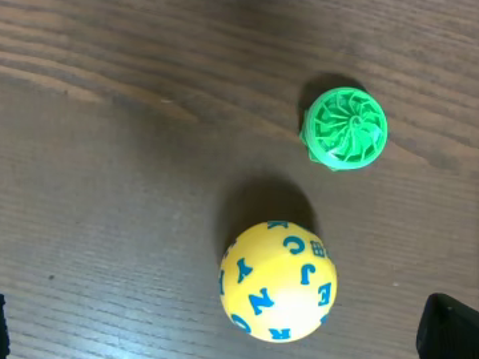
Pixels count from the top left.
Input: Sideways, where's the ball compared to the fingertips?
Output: 1.5 in right
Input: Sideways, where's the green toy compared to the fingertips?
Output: 3.4 in right
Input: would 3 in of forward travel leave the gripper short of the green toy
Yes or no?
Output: yes
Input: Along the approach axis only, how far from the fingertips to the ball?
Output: 3.9 in
